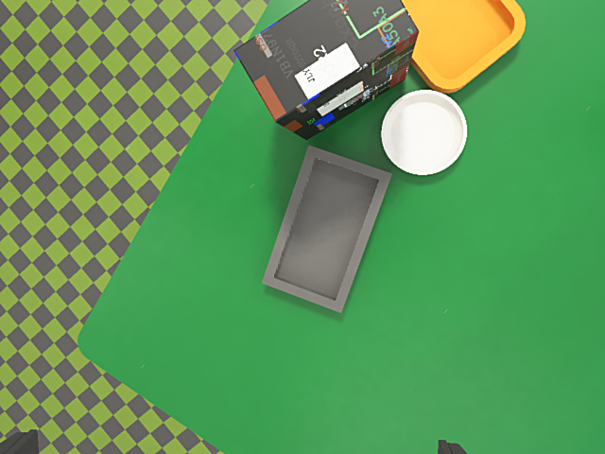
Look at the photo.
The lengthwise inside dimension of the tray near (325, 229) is 4 in.
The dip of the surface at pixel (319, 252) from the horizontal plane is 0°.
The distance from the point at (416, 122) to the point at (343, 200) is 3 in.
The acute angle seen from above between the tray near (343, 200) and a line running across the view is 71°.
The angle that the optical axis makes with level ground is 80°.
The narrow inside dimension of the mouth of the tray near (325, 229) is 2 in.
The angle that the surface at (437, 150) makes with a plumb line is 90°.
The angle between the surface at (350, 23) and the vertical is 90°.
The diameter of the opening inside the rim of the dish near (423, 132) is 2 in.
